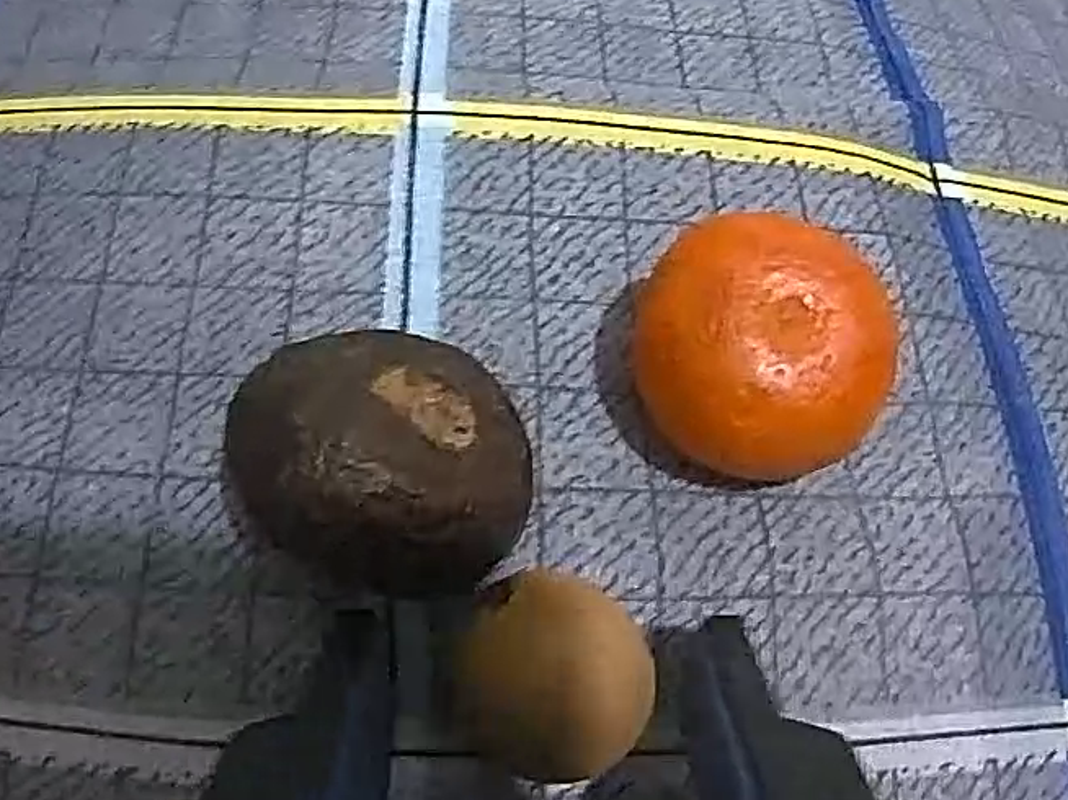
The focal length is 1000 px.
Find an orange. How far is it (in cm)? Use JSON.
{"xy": [761, 324], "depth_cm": 12.9}
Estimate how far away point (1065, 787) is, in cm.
12.5
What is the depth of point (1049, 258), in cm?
18.1
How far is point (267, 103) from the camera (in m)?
0.18
